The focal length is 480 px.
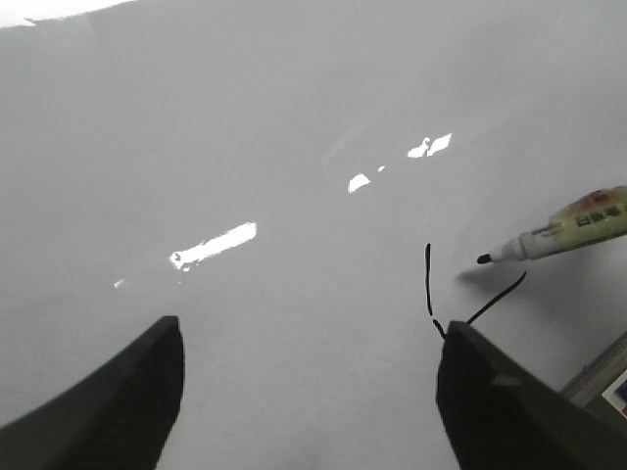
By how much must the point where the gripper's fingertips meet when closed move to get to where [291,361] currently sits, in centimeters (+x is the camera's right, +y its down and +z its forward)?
(-1.0, 3.5, 10.7)

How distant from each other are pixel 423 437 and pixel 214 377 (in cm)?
12.0

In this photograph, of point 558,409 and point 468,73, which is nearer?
point 558,409

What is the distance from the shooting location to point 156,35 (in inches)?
8.07

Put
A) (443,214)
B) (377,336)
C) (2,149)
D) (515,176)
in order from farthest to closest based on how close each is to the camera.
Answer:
(515,176), (443,214), (377,336), (2,149)

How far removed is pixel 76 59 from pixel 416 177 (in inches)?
6.75

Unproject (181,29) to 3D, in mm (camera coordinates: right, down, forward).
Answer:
(-57, -80, 210)

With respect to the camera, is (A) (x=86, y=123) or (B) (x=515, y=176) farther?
(B) (x=515, y=176)

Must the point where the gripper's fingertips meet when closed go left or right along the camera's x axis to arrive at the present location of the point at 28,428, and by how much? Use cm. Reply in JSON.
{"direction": "left", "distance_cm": 3.9}

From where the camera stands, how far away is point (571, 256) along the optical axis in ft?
1.049

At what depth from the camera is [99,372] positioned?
0.085 metres

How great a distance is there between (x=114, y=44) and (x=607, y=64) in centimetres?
32.9

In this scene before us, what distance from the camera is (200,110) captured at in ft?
0.695

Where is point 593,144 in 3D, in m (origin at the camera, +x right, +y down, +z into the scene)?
(0.192, -0.049, 0.335)

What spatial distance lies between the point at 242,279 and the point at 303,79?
10.1 cm

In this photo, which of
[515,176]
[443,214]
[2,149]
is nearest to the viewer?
[2,149]

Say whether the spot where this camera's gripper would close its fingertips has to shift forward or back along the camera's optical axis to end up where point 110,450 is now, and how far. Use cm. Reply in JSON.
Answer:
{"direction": "back", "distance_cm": 4.1}

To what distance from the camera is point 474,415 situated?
0.312ft

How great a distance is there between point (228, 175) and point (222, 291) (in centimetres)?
5.1

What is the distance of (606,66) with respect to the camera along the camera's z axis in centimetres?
34.6

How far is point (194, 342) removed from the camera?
0.205 m

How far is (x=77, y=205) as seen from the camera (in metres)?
0.188

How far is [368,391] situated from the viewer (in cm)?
24.2

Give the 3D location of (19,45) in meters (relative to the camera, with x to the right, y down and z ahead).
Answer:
(-0.110, -0.063, 0.182)

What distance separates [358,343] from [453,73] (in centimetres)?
16.2

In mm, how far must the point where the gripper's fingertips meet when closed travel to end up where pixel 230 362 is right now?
106

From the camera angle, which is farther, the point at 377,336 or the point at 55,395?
the point at 377,336
